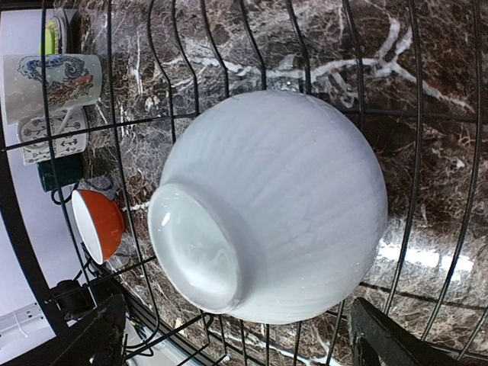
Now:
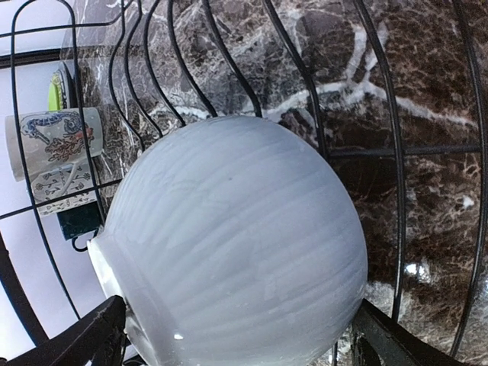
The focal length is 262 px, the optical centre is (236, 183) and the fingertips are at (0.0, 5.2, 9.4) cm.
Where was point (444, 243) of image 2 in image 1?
[439, 194]
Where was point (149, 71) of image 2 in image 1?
[173, 22]
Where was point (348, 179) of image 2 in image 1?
[369, 136]
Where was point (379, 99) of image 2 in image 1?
[402, 77]
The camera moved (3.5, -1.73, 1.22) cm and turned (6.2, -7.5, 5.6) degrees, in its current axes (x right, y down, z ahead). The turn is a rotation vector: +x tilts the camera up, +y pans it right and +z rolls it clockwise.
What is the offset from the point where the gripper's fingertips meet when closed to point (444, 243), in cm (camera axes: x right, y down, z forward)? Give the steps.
Same point in image 1: (439, 194)
Lens distortion: too large to triangulate
Depth by eye ≈ 7.6 cm
Right of the camera ≈ 7.9 cm
Down from the camera ≈ 2.3 cm
From the fingertips = (right, down, depth) - fingertips = (7.9, 2.3, 7.6) - (0.0, 5.2, 9.4) = (7.9, -2.9, -1.8) cm
Between the fingers? no
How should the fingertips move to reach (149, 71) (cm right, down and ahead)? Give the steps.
Same point in image 1: (173, 22)
Lens distortion: significant, but it mostly cancels in the depth
Without the rotation = (173, 22) rotated by (-6.2, 7.5, -5.6) degrees = (198, 67)
Disparity in x = 198 - 149 = 49 px
Pixels from centre = 198 - 236 = -38 px
Depth = (focal length · move right - pixels from centre · move ahead) / disparity = (262 · 3.5 - (-38) · 1.22) / 49 = (917 - (-46.36)) / 49 = 963.36 / 49 = 19.7 cm
Right of the camera ≈ -7.3 cm
Down from the camera ≈ -9.4 cm
From the fingertips = (right, down, depth) - fingertips = (-7.3, -9.4, 19.7) - (0.0, 5.2, 9.4) = (-7.3, -14.6, 10.3) cm
Between the fingers? no
